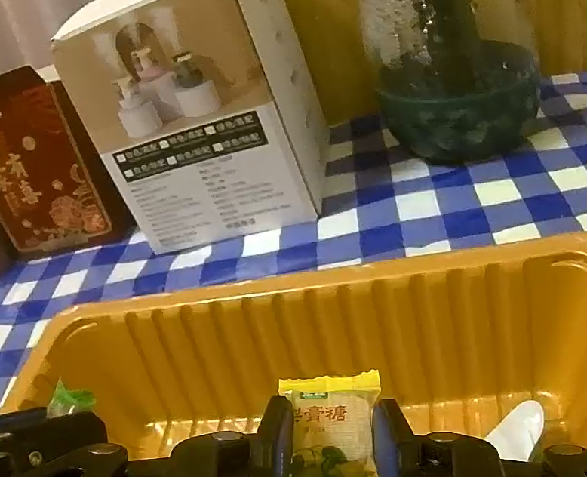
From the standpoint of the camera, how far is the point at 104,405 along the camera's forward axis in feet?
0.886

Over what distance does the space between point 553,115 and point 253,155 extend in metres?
0.245

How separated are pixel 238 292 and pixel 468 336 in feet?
0.329

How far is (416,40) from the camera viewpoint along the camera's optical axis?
344mm

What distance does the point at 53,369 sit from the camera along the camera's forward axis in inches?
9.96

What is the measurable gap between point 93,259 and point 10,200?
91 millimetres

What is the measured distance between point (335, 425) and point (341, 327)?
0.349ft

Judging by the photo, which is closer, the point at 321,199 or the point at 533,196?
the point at 533,196

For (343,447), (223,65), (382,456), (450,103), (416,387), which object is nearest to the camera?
(382,456)

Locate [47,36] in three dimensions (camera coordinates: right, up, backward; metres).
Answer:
(-0.622, 0.511, -1.262)

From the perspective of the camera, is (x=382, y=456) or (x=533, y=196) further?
(x=533, y=196)

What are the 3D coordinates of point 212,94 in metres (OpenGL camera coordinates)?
(-0.051, 0.089, -0.341)

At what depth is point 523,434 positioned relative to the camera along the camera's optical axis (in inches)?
7.11

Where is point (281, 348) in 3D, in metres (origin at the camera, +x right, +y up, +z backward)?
(-0.006, -0.048, -0.246)

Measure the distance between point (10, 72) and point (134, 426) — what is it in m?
0.271

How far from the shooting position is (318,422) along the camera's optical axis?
0.130 m

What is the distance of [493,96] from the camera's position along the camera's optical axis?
14.01 inches

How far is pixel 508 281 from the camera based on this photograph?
8.29 inches

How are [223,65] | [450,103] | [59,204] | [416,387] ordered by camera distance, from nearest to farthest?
[416,387] → [223,65] → [450,103] → [59,204]

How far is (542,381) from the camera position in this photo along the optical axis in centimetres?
22.4

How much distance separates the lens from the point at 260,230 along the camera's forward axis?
0.401m

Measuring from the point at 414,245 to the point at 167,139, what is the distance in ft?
0.569

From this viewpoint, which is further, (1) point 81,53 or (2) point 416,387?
(1) point 81,53
